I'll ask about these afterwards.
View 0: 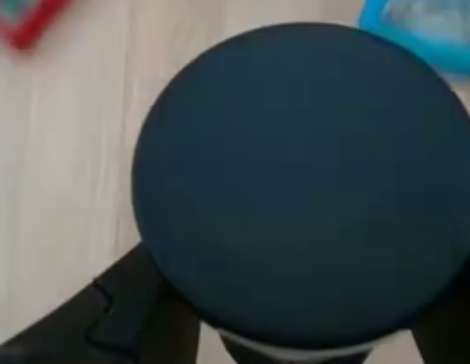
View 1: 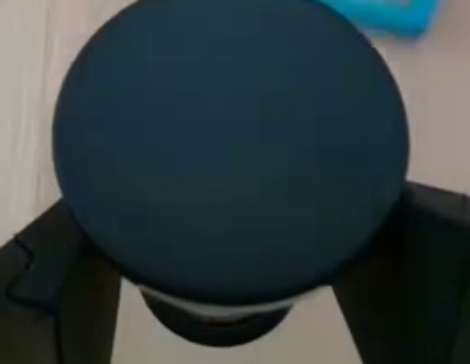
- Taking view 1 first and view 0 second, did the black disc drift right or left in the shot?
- Right
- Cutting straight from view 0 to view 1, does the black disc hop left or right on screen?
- Left
